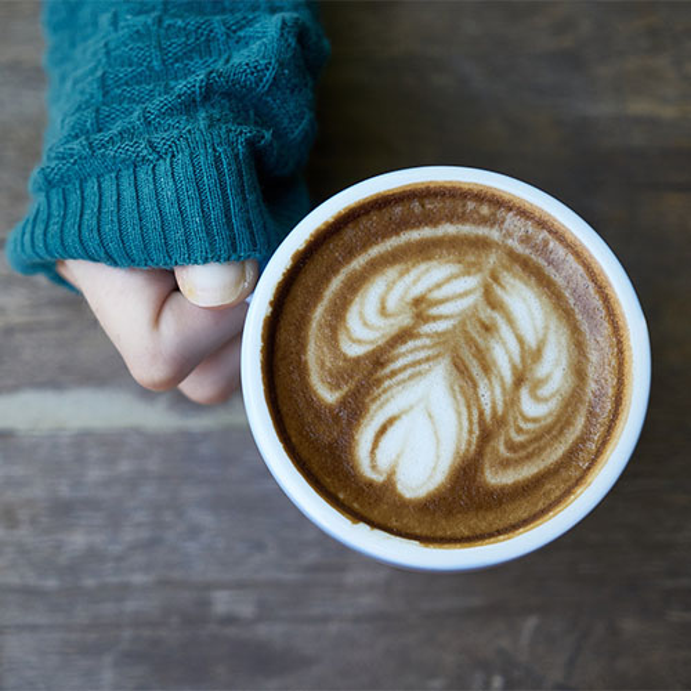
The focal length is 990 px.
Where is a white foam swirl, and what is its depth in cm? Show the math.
Position in the image: (449, 366)
Opposite edges: (322, 300), (574, 433)
Apparent span = sqrt((574 - 322)^2 + (433 - 300)^2) = 285 px
Real span ≈ 6.9 cm
Distance from the camera = focal length * real span / apparent span = 990 * 6.9 / 285 = 24.0 cm
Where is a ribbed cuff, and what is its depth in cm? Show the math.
Position in the image: (165, 212)
Opposite edges: (10, 239), (303, 187)
Apparent span = sqrt((303 - 10)^2 + (239 - 187)^2) = 298 px
Real span ≈ 7.5 cm
Distance from the camera = focal length * real span / apparent span = 990 * 7.5 / 298 = 24.9 cm
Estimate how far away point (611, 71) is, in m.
0.330
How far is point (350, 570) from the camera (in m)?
0.309
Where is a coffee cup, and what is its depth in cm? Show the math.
Position in the image: (518, 306)
Opposite edges: (389, 563), (513, 178)
Apparent span = sqrt((513 - 389)^2 + (563 - 178)^2) = 404 px
Real span ≈ 9.6 cm
Distance from the camera = focal length * real span / apparent span = 990 * 9.6 / 404 = 23.5 cm
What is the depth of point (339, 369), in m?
0.238
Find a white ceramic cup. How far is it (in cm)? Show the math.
Position in the image: (380, 538)
Opposite edges: (272, 474), (629, 284)
Apparent span = sqrt((629 - 272)^2 + (474 - 284)^2) = 404 px
Real span ≈ 9.5 cm
Distance from the camera = focal length * real span / apparent span = 990 * 9.5 / 404 = 23.3 cm
